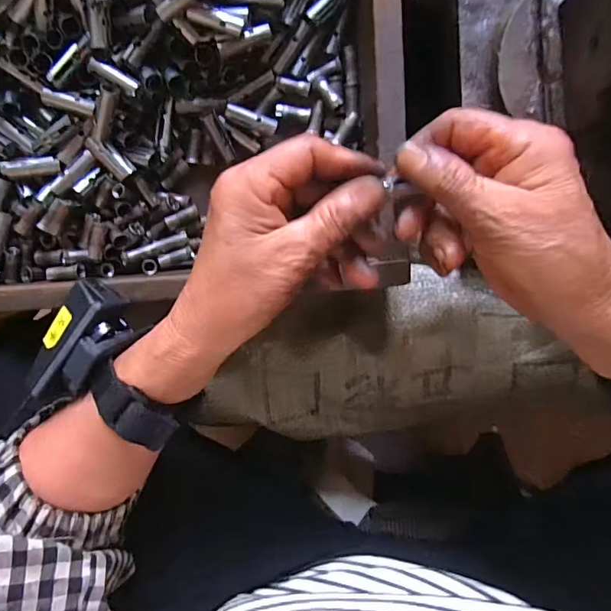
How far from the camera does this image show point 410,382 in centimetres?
36.1

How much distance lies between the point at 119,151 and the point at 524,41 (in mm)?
261

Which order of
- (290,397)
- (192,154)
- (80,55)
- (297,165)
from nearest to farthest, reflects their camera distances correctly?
1. (297,165)
2. (80,55)
3. (192,154)
4. (290,397)

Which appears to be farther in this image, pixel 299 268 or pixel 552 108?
pixel 552 108

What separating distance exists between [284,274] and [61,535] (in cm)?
19.0

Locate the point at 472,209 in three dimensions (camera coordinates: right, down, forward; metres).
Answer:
(0.076, -0.047, 0.227)

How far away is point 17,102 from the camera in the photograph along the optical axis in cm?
28.1

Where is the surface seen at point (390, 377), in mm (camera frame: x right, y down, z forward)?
(58, 49, 359)

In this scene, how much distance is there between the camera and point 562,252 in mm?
220

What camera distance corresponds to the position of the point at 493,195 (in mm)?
226

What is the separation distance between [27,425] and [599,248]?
313 mm

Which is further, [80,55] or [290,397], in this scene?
[290,397]

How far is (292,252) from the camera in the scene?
0.728 ft

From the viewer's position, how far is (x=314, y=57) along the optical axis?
312 millimetres

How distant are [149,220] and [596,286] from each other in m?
0.262

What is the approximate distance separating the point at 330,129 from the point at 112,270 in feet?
0.602

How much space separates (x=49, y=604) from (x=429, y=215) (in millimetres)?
287

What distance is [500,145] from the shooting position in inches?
9.04

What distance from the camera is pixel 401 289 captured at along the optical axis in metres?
0.355

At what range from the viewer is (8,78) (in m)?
0.272

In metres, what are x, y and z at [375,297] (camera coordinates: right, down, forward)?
(0.048, -0.008, 0.352)

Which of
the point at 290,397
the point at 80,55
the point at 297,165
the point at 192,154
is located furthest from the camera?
the point at 290,397
